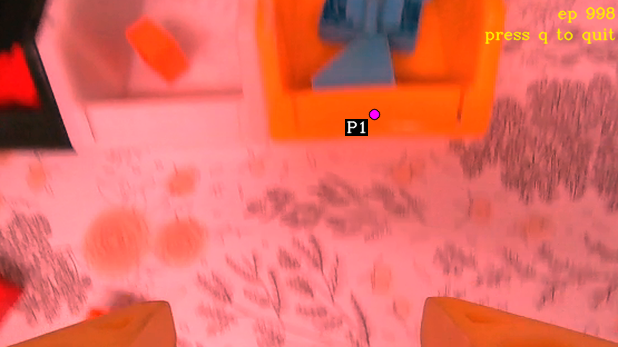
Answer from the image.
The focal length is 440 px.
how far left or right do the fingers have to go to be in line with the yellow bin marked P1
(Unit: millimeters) 44 millimetres right.
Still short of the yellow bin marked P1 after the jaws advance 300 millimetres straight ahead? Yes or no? No.
